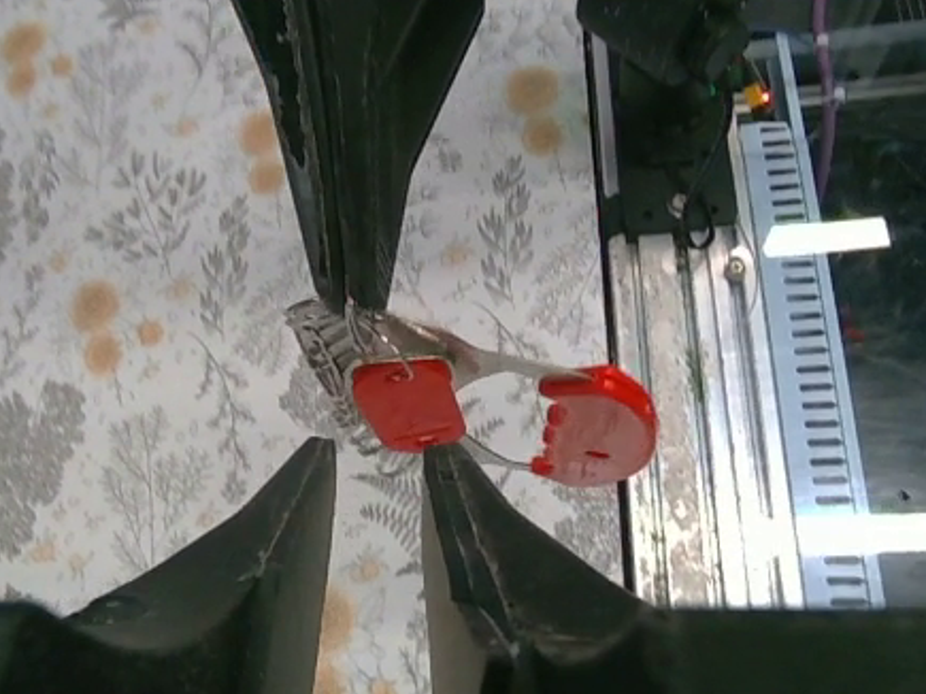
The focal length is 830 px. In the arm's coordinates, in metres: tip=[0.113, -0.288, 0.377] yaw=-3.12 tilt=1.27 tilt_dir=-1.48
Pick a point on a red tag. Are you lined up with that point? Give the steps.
Red tag: pixel (414, 411)
Where the gripper would land if lowered straight down: (510, 616)
Offset right in the image: about 0.004 m
Offset up in the image: about 0.015 m
Image right, in the arm's axes = (cos(yaw), sin(yaw)) = (cos(-3.12), sin(-3.12)) = (-1.000, -0.022)
Image up, in the arm's axes = (-sin(yaw), cos(yaw)) = (0.022, -1.000)
Move = offset right * image right + offset up * image up = 0.004 * (-1.000, -0.022) + 0.015 * (0.022, -1.000) = (-0.004, -0.015) m
Target = tip + move = (0.113, -0.288) + (-0.004, -0.015) = (0.109, -0.303) m
Length of the move = sqrt((-0.004)^2 + (-0.015)^2) = 0.016 m
Lined up (within 0.02 m)? 0.016 < 0.02, so yes
